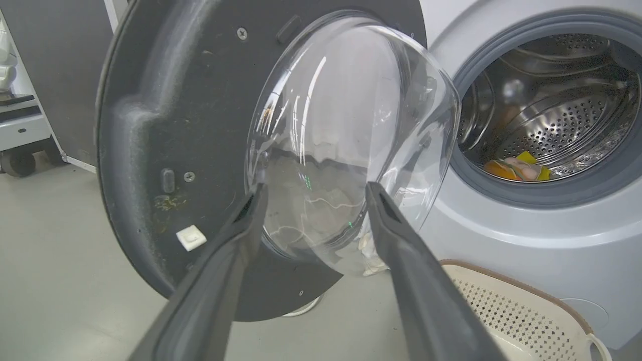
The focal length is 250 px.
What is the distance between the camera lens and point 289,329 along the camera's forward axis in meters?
0.59

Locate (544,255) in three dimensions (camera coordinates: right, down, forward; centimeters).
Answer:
(45.5, 16.3, 47.8)

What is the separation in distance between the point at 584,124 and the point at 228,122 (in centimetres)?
86.3

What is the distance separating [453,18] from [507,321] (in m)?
0.64

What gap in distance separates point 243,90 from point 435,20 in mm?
394

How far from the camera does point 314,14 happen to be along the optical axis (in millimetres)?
183

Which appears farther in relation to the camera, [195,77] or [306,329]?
[306,329]

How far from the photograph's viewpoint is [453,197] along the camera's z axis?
538mm

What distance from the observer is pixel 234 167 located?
17.9cm

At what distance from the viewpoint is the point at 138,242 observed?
0.476 ft

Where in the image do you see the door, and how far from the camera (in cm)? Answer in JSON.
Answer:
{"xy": [171, 140], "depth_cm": 14.4}

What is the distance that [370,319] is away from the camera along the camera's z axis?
60.7cm

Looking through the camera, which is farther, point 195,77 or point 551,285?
point 551,285

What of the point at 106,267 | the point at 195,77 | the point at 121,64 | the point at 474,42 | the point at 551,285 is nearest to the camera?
the point at 121,64

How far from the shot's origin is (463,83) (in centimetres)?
43.5

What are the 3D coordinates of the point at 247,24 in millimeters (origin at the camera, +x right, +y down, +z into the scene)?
(-47, -98, 156)

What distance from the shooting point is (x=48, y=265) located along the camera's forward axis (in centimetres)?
74.2

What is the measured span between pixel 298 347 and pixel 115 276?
1.950 ft
